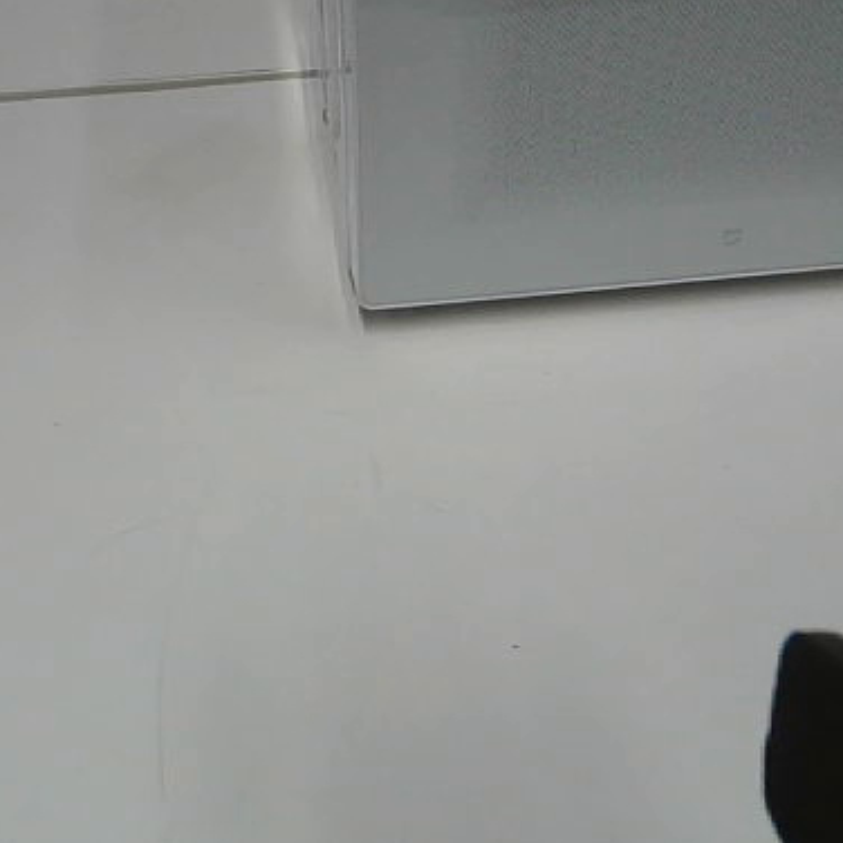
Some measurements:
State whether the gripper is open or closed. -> Can't tell; too little is visible.
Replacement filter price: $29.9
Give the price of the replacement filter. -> The replacement filter costs $29.9.
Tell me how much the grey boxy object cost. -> Can't tell from the photo.
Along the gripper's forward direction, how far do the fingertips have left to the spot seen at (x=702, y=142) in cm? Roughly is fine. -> Roughly 39 centimetres.
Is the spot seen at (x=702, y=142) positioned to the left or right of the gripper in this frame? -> Right.
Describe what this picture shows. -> A grey, boxy object with a finely patterned front panel sits on a plain, pale surface with a few faint marks, and a dark shape pokes in at the lower right edge.
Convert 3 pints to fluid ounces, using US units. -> 3 US pints is 48 US fluid ounces.
